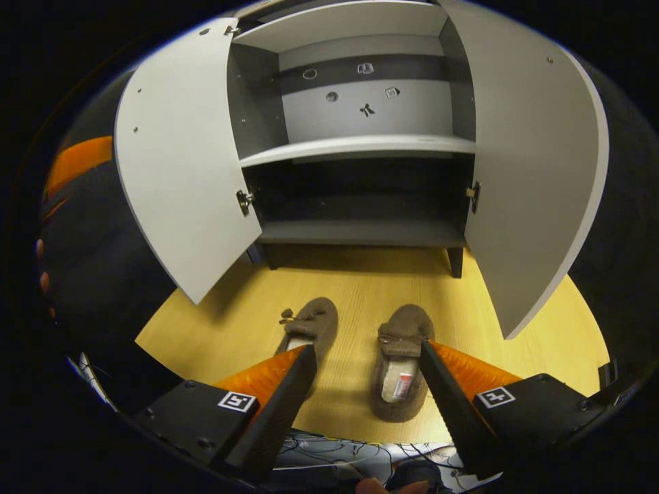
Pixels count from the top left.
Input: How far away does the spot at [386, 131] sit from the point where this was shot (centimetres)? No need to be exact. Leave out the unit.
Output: 53
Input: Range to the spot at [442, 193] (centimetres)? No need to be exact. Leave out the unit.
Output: 58
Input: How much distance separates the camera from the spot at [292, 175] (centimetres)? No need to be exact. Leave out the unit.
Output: 66
